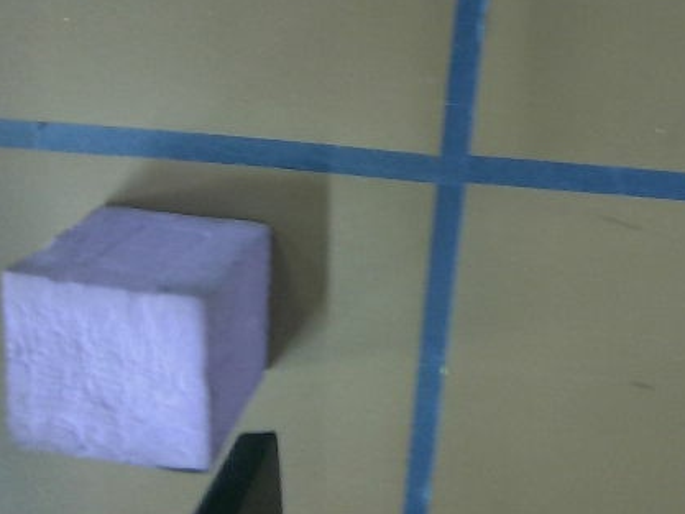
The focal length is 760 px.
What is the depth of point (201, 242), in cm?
24.1
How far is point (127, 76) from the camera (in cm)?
24.9
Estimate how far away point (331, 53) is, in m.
0.24
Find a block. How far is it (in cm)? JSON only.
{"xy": [142, 337], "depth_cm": 20.4}
